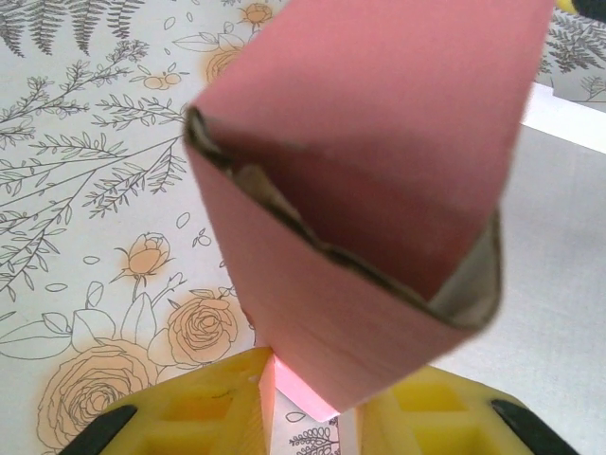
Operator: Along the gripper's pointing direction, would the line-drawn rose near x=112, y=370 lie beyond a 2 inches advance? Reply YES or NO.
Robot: NO
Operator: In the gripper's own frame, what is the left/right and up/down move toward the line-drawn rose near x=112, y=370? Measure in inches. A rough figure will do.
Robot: Shift it 3 inches left and 1 inch down.
